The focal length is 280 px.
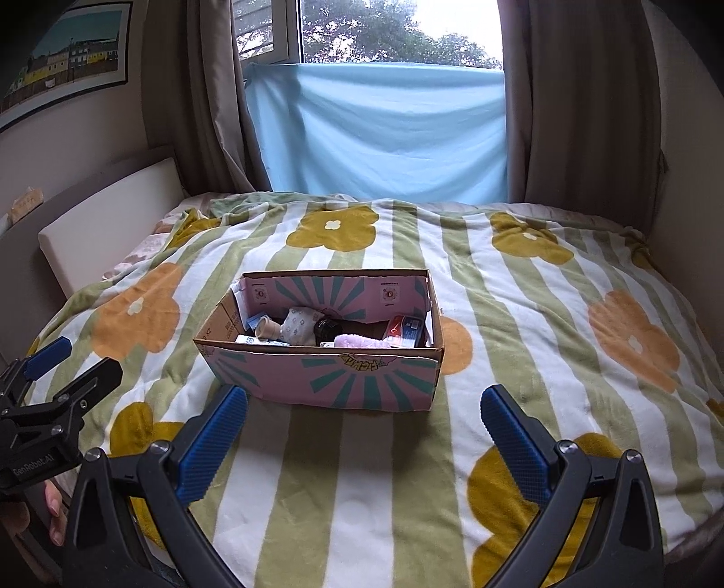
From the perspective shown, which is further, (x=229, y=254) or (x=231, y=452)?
(x=229, y=254)

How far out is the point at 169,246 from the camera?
2.131ft

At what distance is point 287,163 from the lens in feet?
3.55

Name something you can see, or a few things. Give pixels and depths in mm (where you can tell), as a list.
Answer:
- flower-patterned blanket (534,317): 423 mm
- dark jar (329,329)
- blue cloth (385,131): 957 mm
- small tan tube (267,329): 406 mm
- cardboard box (344,376): 307 mm
- red-and-blue packet (405,330): 406 mm

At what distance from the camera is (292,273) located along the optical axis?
1.425ft

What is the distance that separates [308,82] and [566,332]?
47.87 inches

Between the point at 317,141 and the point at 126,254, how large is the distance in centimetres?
86.5

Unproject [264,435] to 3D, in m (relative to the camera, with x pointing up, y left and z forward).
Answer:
(-0.170, 0.130, 0.326)

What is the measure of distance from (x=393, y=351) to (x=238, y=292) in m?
0.29

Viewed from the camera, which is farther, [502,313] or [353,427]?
[502,313]

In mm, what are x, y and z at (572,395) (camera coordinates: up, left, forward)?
(-120, -289, 288)

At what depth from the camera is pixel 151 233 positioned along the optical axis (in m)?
0.75

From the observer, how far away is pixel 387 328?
41.5 cm

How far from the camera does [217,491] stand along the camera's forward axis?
0.26 m

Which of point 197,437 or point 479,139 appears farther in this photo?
point 479,139

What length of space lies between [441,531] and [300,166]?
1277 millimetres

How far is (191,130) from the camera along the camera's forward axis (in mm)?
861

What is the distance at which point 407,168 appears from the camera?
1.04m
